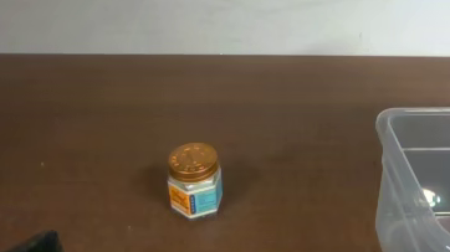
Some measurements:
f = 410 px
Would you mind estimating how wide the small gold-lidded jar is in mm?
42 mm.
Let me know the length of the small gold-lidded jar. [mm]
61 mm.
